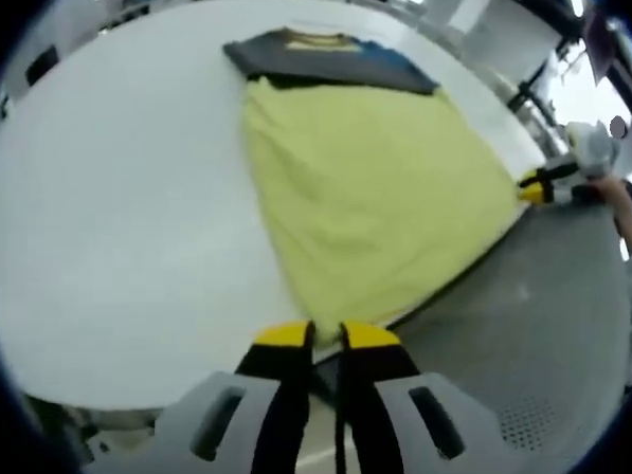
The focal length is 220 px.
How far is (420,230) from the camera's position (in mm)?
168

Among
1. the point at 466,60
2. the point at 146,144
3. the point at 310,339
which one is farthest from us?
the point at 466,60

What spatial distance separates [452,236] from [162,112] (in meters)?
0.305

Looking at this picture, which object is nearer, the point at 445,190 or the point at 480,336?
the point at 480,336

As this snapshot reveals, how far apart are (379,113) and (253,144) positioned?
150mm

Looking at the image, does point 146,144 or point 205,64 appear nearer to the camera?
point 146,144

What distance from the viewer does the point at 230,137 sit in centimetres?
16.5

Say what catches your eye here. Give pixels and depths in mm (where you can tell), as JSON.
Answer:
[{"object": "white worktop", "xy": [114, 223]}, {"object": "yellow garment", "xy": [368, 192], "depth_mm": 170}, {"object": "folded dark shirt", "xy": [331, 59], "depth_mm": 254}]

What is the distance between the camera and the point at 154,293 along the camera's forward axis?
0.362ft

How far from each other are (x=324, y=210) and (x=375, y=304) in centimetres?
7.2

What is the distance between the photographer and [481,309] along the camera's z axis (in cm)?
16.9

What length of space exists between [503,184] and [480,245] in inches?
6.03

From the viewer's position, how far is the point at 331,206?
157 millimetres

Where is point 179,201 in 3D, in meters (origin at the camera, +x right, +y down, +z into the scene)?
(-0.096, -0.024, 0.136)

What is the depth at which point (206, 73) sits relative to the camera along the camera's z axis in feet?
0.653

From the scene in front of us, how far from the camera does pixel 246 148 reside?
162 mm

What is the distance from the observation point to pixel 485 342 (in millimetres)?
153

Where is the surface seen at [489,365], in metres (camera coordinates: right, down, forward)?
(0.168, 0.130, 0.144)
